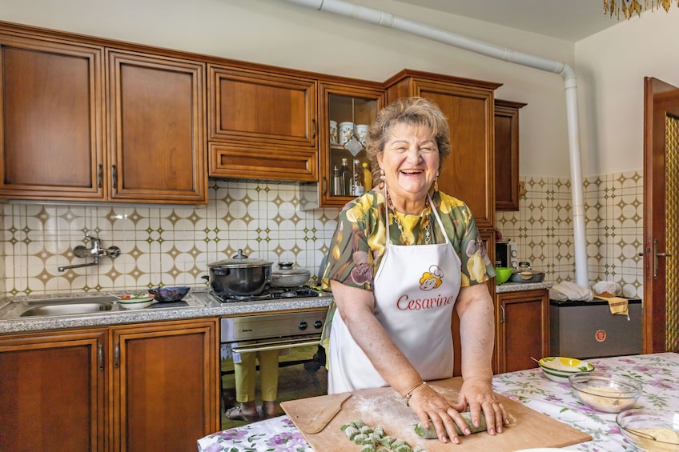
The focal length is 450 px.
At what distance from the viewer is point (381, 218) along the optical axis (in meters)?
1.37

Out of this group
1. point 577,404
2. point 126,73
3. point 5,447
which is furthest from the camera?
point 126,73

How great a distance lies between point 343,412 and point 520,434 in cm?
37

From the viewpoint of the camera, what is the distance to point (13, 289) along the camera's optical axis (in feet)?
7.71

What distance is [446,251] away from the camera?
1.38 meters

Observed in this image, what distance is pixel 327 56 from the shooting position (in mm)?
3096

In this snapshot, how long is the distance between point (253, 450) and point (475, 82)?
2663 mm

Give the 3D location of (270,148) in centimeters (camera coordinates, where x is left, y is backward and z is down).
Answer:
(39, -255, -44)

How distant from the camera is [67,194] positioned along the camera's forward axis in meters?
2.15

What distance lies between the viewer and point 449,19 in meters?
3.50

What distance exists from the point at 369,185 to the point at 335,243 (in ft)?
5.27

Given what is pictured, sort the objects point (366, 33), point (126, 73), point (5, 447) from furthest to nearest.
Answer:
point (366, 33) → point (126, 73) → point (5, 447)

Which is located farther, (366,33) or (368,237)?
(366,33)

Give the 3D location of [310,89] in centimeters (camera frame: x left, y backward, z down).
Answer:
(17, -266, -81)

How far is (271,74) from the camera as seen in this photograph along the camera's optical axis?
2559 millimetres

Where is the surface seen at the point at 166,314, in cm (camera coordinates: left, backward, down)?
(80, -208, 41)

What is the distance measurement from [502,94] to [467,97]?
1.02 meters

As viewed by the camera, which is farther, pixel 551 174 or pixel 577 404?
pixel 551 174

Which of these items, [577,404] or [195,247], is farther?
[195,247]

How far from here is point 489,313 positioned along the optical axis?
132 cm

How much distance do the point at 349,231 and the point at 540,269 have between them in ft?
10.1

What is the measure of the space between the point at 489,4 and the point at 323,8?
1386mm

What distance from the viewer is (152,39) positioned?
2.64 meters
